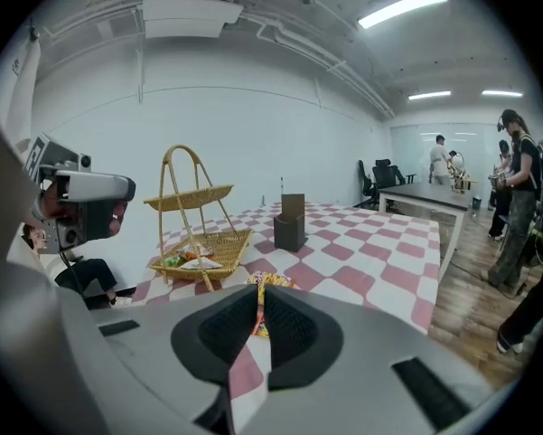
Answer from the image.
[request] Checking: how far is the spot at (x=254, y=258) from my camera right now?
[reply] ~38.6 centimeters
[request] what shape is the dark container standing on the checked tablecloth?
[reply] boxy and rectangular, upright
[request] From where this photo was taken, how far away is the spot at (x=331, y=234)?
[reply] ~45.7 centimeters
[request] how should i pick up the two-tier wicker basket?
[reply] lift it gently by the tall handle, keeping it level
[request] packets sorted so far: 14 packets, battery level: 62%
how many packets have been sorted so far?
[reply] 14 packets have been sorted so far.
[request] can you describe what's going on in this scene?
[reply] a gripper is reaching over a table with a pink and white checked cloth, which has a two-tier wicker basket, a dark box and a colourful packet on it. around it is a white-walled room with a wooden floor, and a few people are standing near another table on the right.
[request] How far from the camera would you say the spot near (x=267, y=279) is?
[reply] ~23.7 centimeters
